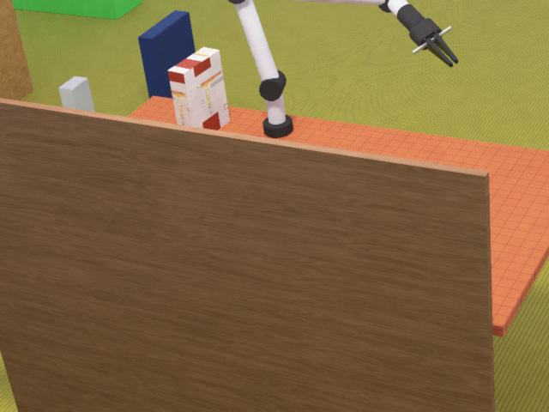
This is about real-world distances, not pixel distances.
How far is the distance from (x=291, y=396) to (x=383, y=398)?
0.238 metres

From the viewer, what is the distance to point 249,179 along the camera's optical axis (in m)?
2.414

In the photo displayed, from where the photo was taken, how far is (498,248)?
2676 millimetres

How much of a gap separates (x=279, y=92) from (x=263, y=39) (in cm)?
14.6

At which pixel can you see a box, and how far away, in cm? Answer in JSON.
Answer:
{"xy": [200, 90], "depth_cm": 322.3}

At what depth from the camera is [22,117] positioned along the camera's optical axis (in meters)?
2.639

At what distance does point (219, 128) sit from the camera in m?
3.331

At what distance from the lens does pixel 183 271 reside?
2648mm

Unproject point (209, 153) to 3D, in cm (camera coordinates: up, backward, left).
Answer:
(10.7, -242.8, 13.2)

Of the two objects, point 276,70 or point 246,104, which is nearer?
point 276,70

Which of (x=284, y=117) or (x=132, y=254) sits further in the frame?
(x=284, y=117)

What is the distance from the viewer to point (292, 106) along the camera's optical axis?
15.861ft

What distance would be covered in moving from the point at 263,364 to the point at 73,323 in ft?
1.768

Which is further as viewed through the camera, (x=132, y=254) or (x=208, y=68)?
(x=208, y=68)

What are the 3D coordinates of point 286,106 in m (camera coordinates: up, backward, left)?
(0.402, -4.841, -0.050)

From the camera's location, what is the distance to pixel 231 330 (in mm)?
2673

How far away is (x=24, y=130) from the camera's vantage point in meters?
2.658

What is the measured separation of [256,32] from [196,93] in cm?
24.4
